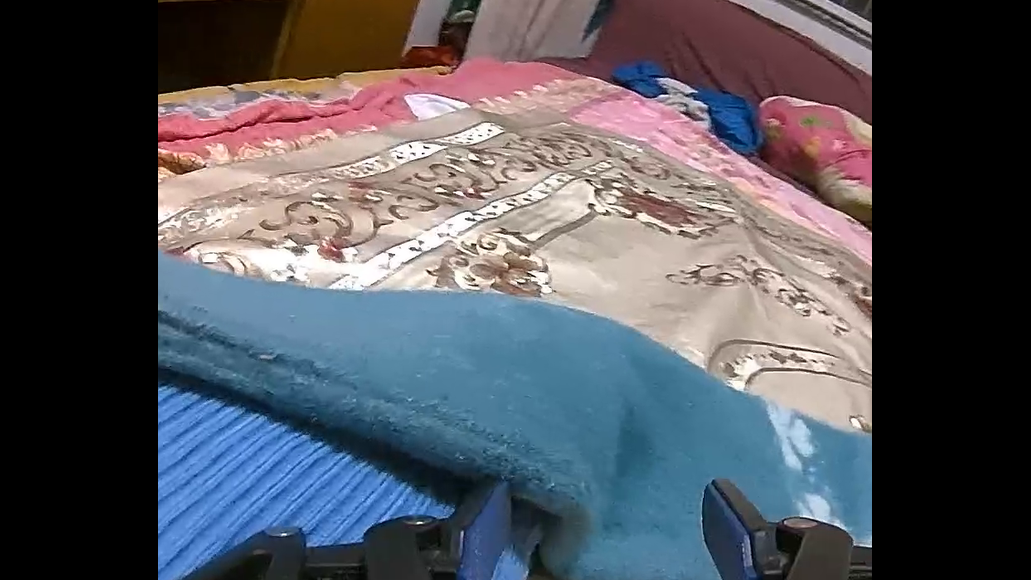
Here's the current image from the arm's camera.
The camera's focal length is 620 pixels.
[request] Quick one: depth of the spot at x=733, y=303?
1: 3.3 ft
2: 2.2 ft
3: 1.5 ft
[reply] 3
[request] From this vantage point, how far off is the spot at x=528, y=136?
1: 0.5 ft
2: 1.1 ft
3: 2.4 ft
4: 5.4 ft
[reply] 3
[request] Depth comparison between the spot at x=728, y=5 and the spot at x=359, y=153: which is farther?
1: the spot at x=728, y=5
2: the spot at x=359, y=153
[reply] 1
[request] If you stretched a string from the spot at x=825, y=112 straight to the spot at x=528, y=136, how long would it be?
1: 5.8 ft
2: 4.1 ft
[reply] 2
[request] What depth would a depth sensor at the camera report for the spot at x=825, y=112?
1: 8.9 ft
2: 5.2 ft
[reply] 2
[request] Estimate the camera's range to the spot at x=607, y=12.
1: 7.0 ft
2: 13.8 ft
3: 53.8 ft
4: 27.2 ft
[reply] 1
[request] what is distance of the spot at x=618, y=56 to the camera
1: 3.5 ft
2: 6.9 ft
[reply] 2
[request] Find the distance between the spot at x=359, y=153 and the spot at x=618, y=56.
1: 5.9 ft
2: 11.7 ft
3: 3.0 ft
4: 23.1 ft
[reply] 1
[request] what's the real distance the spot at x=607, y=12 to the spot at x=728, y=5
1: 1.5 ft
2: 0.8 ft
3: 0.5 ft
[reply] 1
